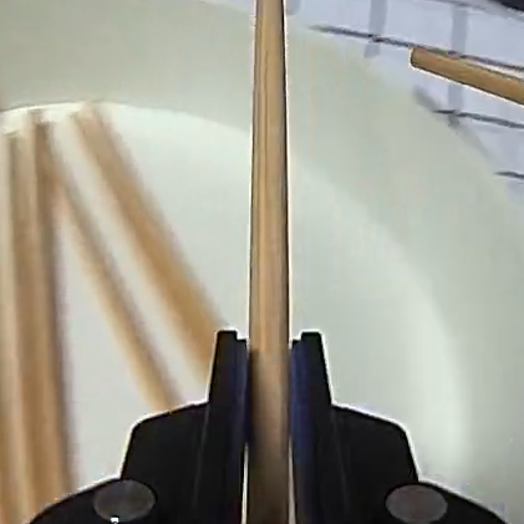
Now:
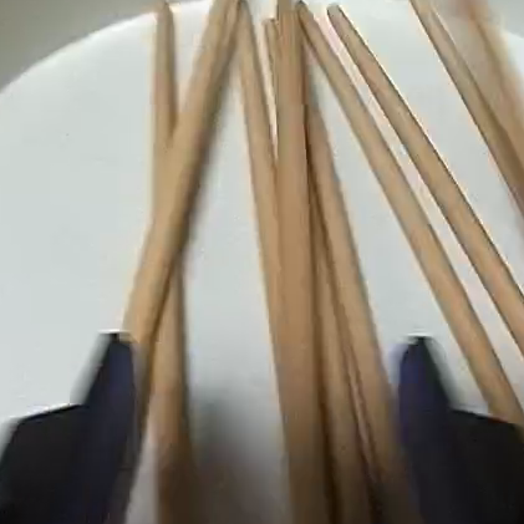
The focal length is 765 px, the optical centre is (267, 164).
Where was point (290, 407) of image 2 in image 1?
out of view
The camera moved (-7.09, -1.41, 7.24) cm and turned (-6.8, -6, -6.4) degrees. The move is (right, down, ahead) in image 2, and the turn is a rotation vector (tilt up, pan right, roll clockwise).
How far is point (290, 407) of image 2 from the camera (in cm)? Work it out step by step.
Match in image 1: out of view, so can't triangulate
Depth ≈ 16.2 cm
